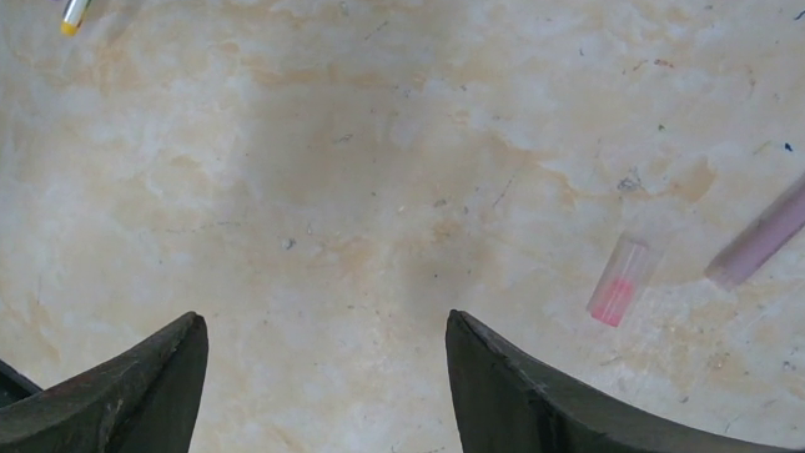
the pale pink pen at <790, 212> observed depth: 22.4 centimeters
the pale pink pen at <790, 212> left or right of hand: right
